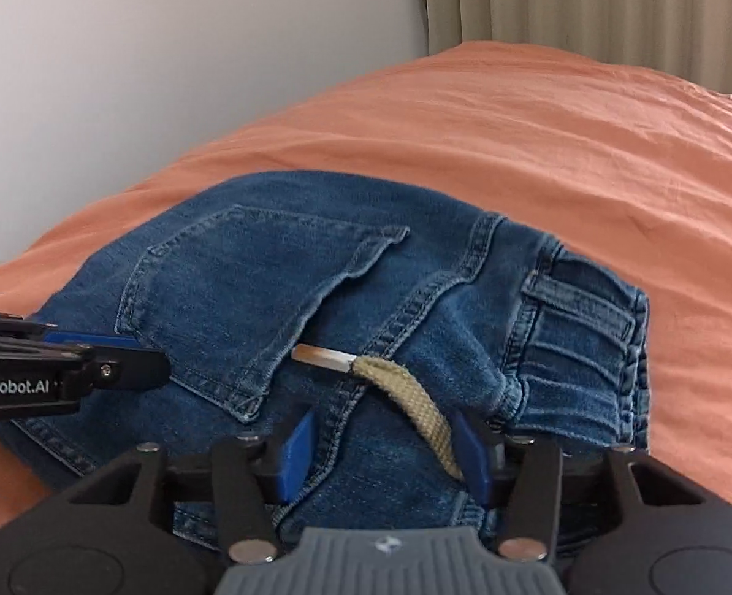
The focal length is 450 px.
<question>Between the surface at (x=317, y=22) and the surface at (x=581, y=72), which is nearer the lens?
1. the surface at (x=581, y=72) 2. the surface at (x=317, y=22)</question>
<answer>1</answer>
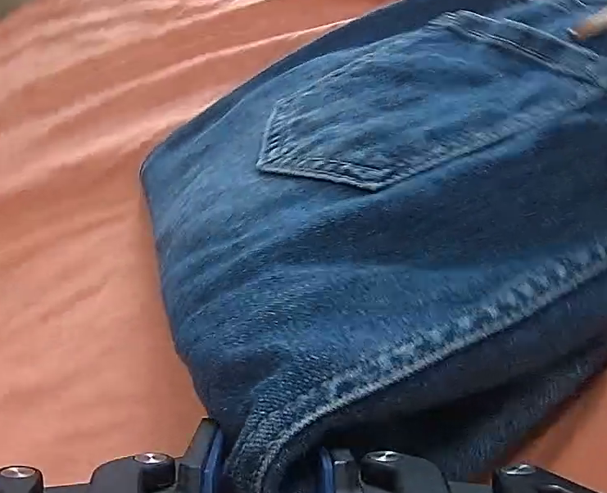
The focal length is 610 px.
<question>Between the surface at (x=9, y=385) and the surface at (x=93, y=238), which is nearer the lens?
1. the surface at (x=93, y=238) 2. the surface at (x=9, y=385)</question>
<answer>2</answer>
